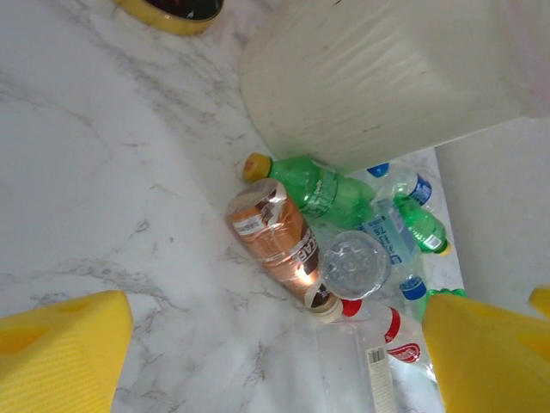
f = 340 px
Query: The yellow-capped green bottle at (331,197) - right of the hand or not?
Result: Yes
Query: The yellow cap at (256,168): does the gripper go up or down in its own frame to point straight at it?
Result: Down
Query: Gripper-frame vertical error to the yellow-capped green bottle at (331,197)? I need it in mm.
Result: Down 97 millimetres
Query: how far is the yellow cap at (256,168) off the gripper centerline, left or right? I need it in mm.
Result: Left 23 millimetres
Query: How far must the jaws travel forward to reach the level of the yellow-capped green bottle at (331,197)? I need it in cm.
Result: Roughly 24.9 centimetres
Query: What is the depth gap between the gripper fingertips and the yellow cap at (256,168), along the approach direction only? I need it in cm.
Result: Roughly 24.2 centimetres
